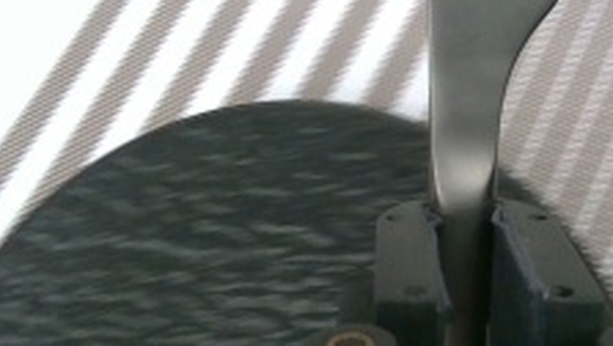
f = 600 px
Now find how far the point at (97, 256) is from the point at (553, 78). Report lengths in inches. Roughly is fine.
6 inches
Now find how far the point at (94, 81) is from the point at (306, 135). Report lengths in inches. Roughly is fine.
4 inches
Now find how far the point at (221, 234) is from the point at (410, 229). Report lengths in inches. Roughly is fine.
4 inches
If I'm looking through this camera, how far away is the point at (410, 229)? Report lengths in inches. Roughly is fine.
4 inches
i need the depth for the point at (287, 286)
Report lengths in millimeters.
181 millimeters
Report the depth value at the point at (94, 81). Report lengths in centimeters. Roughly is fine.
24 centimeters
